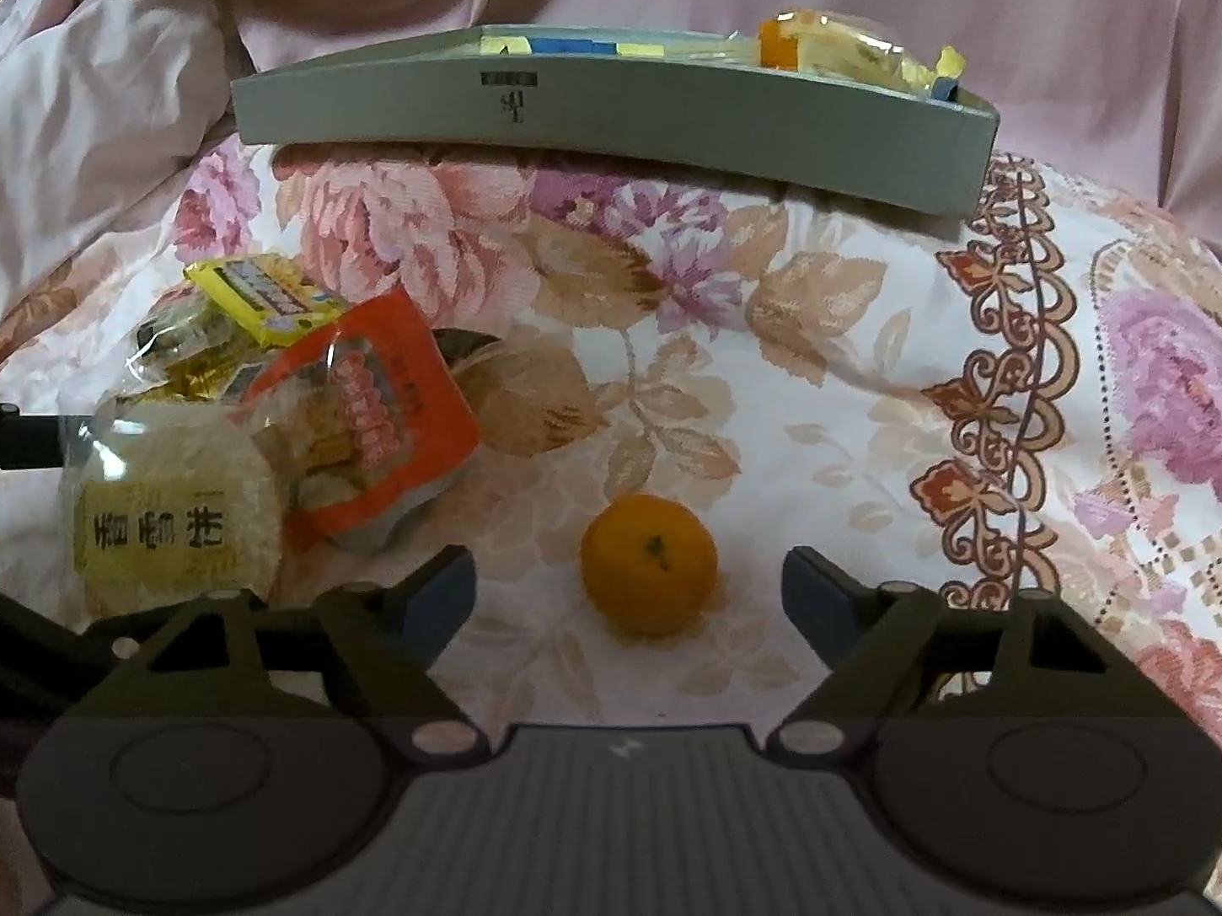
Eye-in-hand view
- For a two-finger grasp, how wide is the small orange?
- 36 mm
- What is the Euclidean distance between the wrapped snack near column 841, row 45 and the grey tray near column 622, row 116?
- roughly 78 mm
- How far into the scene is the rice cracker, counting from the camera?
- That's 134 mm.
